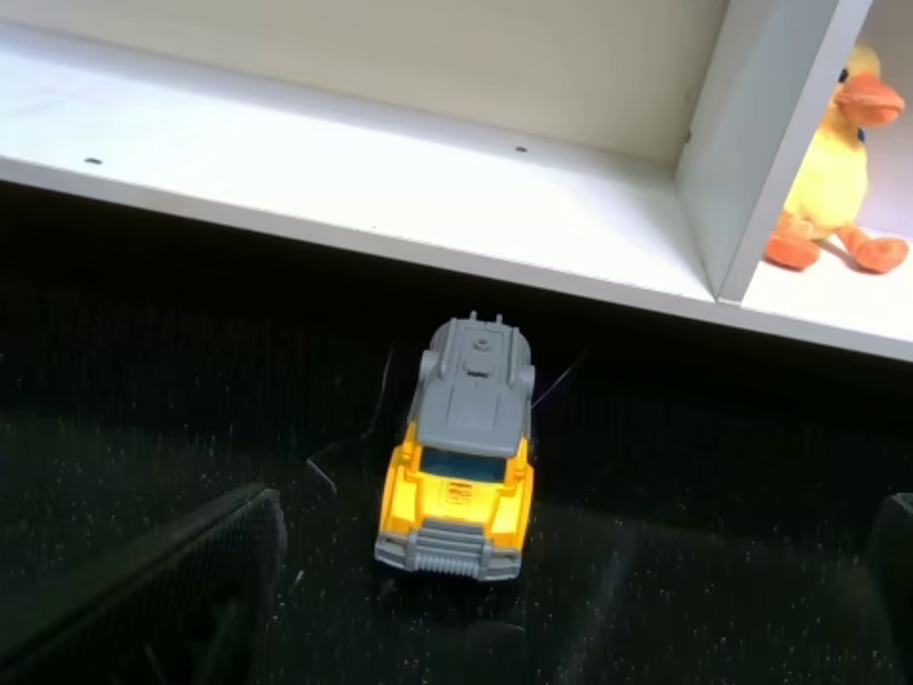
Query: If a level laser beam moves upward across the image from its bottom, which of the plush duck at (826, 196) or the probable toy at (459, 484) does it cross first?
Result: the probable toy
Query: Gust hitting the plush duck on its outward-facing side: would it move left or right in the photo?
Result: left
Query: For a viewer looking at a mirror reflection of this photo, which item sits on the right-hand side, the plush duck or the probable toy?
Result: the probable toy
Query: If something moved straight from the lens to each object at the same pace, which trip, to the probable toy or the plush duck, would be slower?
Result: the plush duck
